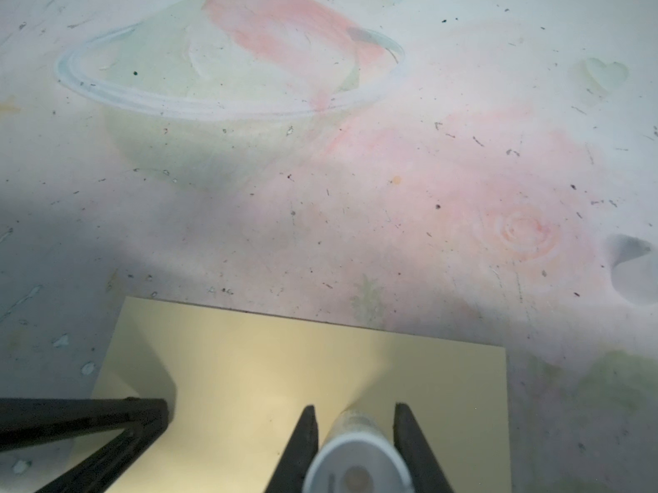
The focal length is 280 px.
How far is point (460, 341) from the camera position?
0.153 m

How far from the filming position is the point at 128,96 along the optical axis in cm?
23.5

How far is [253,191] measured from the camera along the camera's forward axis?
0.197m

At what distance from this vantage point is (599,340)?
0.147 meters

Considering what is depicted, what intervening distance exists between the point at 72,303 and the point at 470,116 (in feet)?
0.941

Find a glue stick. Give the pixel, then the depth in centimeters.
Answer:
[358,469], 6.7 centimeters

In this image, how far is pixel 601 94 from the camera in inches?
8.11

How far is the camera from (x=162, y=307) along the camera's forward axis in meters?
0.174

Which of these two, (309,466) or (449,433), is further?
(449,433)

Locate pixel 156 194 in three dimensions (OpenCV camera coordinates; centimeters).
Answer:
(-11.4, -3.2, 20.2)

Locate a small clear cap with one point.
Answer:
[654, 276]

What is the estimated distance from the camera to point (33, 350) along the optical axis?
17.2cm

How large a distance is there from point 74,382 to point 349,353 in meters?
0.151

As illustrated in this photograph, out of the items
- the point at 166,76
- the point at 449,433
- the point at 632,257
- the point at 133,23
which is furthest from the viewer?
the point at 133,23

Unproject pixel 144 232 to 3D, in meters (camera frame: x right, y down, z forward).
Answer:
(-0.117, -0.007, 0.192)

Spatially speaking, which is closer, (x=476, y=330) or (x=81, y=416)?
(x=81, y=416)

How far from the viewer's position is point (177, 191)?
201 mm

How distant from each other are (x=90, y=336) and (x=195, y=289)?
61mm
